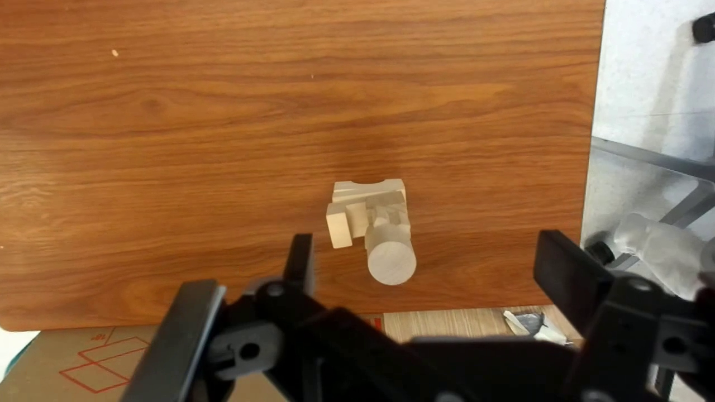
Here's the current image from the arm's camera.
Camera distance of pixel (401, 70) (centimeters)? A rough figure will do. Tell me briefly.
Pixel (401, 70) sits 35 centimeters from the camera.
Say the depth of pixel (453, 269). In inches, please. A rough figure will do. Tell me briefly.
In this image, the depth of pixel (453, 269) is roughly 16 inches.
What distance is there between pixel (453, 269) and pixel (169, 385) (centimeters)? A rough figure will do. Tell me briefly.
As the crow flies, pixel (453, 269) to pixel (169, 385) is 35 centimeters.
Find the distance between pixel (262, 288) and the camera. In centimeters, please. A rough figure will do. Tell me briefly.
The distance from the camera to pixel (262, 288) is 11 centimeters.
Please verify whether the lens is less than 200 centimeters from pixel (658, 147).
Yes
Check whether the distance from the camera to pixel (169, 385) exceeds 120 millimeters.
No
